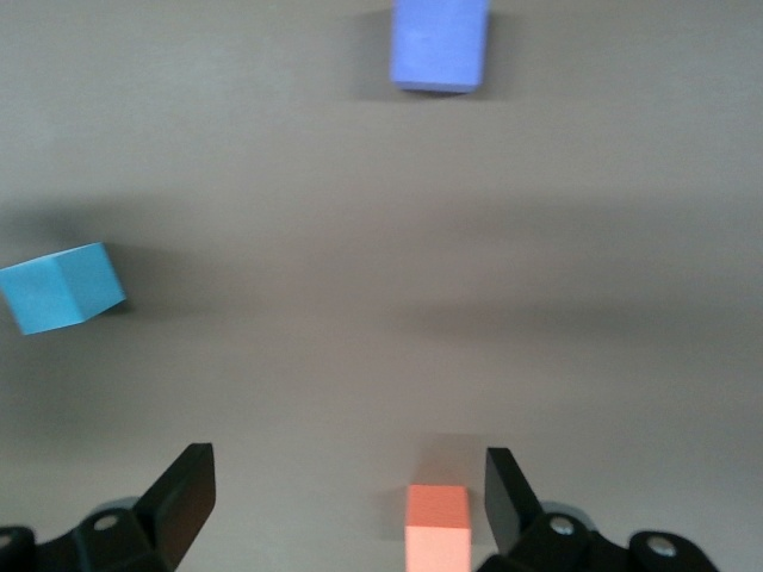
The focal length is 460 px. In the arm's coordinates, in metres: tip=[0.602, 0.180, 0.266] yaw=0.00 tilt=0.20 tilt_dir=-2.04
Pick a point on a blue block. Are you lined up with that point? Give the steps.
Blue block: pixel (54, 291)
Where the gripper would land: (395, 267)
Offset right in the picture ≈ -0.287 m
Offset up in the picture ≈ -0.007 m
Picture right, in the arm's axes = (cos(yaw), sin(yaw)) = (cos(0.00), sin(0.00)) = (1.000, 0.000)
Picture up, in the arm's axes = (-sin(yaw), cos(yaw)) = (0.000, 1.000)
Move = offset right · picture right + offset up · picture up = -0.287 · (1.000, 0.000) + (-0.007) · (0.000, 1.000) = (-0.287, -0.007) m
New position = tip + move = (0.602, 0.180) + (-0.287, -0.007) = (0.315, 0.173) m
Length of the move = √((-0.287)² + (-0.007)²) = 0.287 m
Lined up (within 0.02 m)? 0.287 ≥ 0.02, so no
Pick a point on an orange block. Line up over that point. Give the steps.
Orange block: pixel (438, 527)
Where the gripper would land: (395, 267)
Offset right in the picture ≈ 0.041 m
Offset up in the picture ≈ -0.245 m
Picture right, in the arm's axes = (cos(yaw), sin(yaw)) = (cos(0.00), sin(0.00)) = (1.000, 0.000)
Picture up, in the arm's axes = (-sin(yaw), cos(yaw)) = (0.000, 1.000)
Move = offset right · picture right + offset up · picture up = 0.041 · (1.000, 0.000) + (-0.245) · (0.000, 1.000) = (0.041, -0.245) m
New position = tip + move = (0.602, 0.180) + (0.041, -0.245) = (0.643, -0.065) m
Length of the move = √(0.041² + (-0.245)²) = 0.248 m
Lined up before the move (within 0.02 m)? 0.248 ≥ 0.02, so no
